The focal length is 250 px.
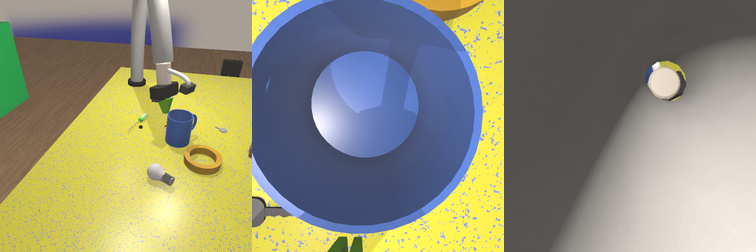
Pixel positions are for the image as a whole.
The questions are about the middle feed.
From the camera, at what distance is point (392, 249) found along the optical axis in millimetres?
191

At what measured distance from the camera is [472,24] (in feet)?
0.57

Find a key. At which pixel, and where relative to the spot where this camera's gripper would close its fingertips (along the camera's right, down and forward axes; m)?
(253, 212), offset (-0.075, 0.007, 0.074)

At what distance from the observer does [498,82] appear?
0.586ft

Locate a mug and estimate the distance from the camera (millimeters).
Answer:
[352,111], 173 millimeters

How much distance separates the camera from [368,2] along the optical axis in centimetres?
7.9

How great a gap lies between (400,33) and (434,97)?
4.1cm

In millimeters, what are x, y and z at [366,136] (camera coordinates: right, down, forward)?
(-8, 8, 175)

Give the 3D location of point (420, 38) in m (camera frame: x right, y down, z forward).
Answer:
(0.017, -0.035, 0.096)

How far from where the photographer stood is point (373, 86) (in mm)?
171

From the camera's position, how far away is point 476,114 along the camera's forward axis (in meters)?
0.08

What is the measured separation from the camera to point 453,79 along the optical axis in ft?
0.31

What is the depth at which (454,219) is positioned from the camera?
19.1cm

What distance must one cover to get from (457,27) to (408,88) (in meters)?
0.06
